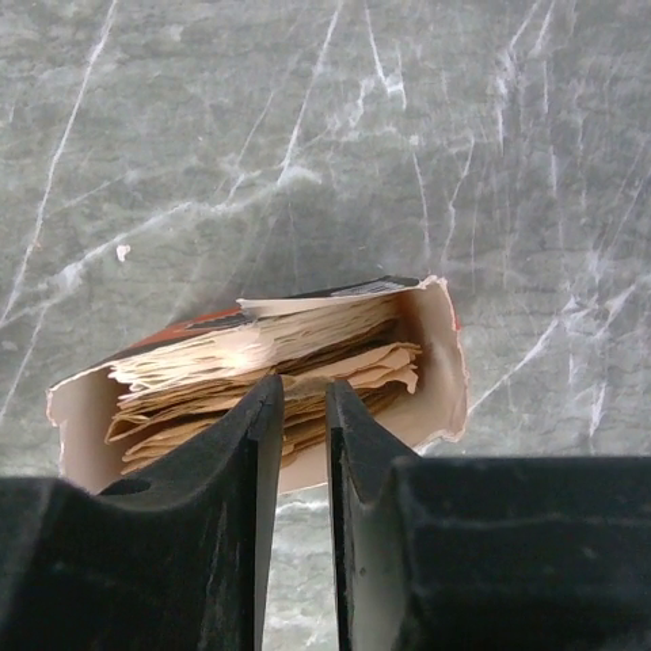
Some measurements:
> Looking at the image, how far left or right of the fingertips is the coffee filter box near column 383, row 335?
Right 2.6 centimetres
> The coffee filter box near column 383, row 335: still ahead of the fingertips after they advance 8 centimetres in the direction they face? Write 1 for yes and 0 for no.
0
